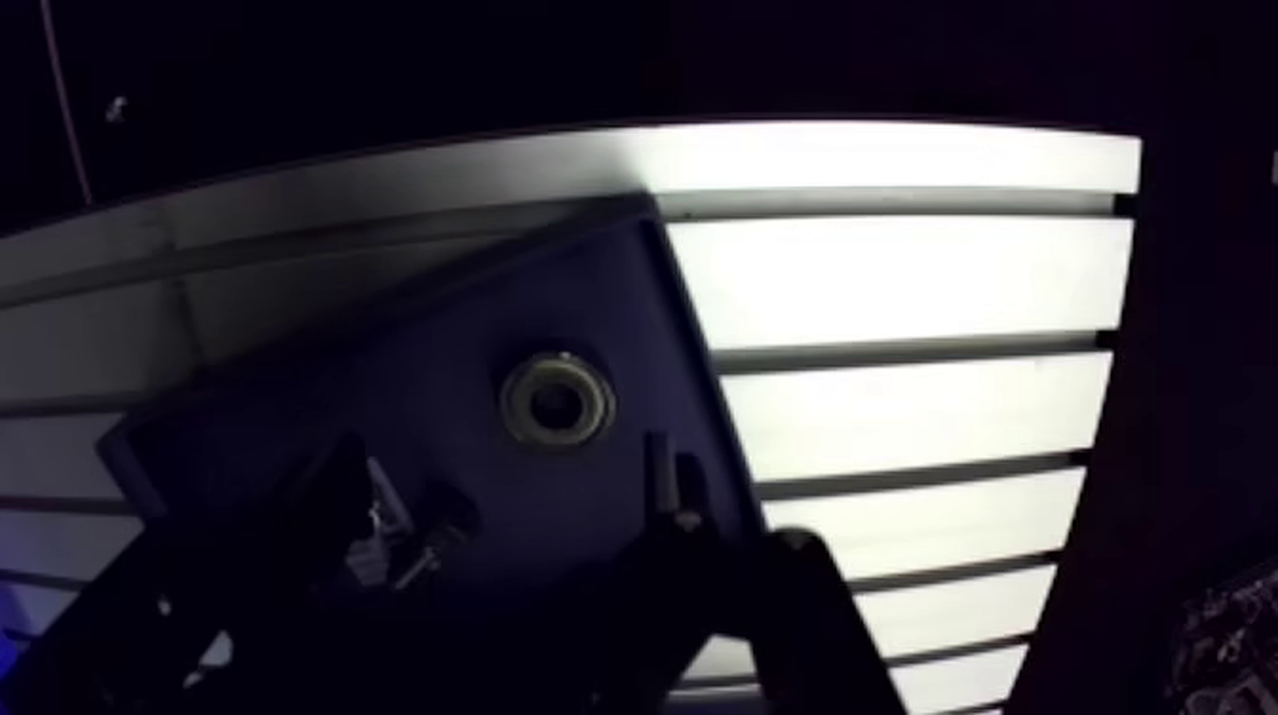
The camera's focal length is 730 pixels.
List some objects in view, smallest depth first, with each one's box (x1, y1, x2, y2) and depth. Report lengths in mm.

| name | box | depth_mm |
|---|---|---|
| small metal part | [645, 432, 681, 515] | 143 |
| dark blue tray | [99, 198, 763, 610] | 222 |
| small metal part | [500, 352, 616, 449] | 222 |

